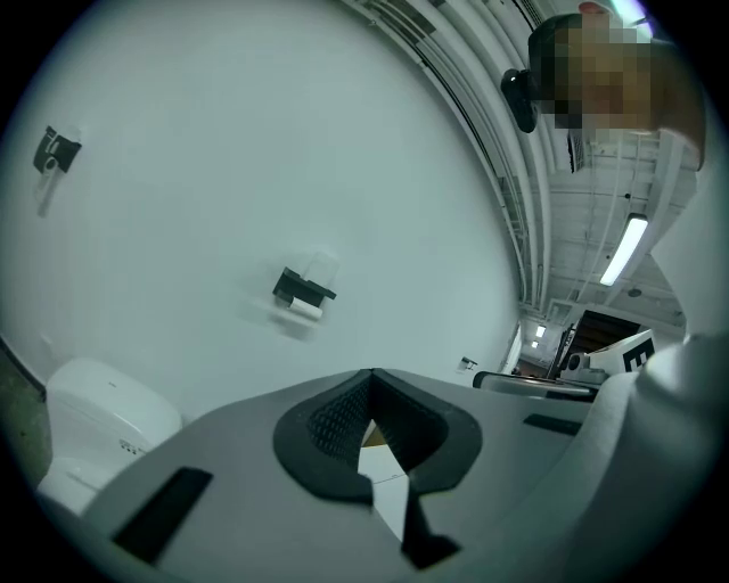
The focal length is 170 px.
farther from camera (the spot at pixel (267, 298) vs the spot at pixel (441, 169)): spot at pixel (441, 169)
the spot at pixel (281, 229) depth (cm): 49.0
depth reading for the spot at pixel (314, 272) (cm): 49.0
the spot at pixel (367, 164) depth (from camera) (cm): 60.1
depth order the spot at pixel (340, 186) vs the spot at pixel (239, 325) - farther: spot at pixel (340, 186)
